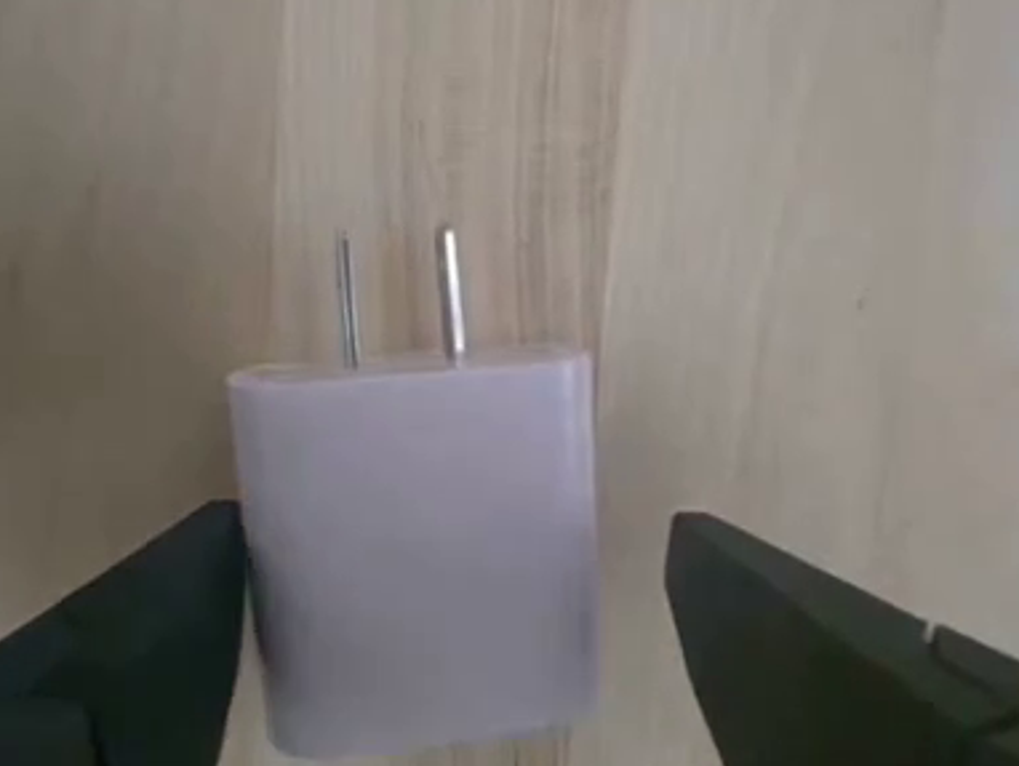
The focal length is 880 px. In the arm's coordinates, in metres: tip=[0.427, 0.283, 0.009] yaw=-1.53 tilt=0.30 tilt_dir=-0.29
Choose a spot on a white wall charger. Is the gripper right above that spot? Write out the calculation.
White wall charger: at (417, 543)
Spot straight below the gripper: (491, 558)
Gap right in the picture ≈ -0.011 m
Gap up in the picture ≈ 0.005 m
Picture right, in the arm's axes = (cos(yaw), sin(yaw)) = (cos(-1.53), sin(-1.53)) = (0.041, -0.999)
Picture up, in the arm's axes = (-sin(yaw), cos(yaw)) = (0.999, 0.041)
Move = gap right × picture right + gap up × picture up = -0.011 × (0.041, -0.999) + 0.005 × (0.999, 0.041) = (0.005, 0.011) m
Goal = tip + move = (0.427, 0.283) + (0.005, 0.011) = (0.432, 0.294) m
Distance to move = √(0.005² + 0.011²) = 0.012 m
Lined up (within 0.02 m)? 0.012 < 0.02, so yes
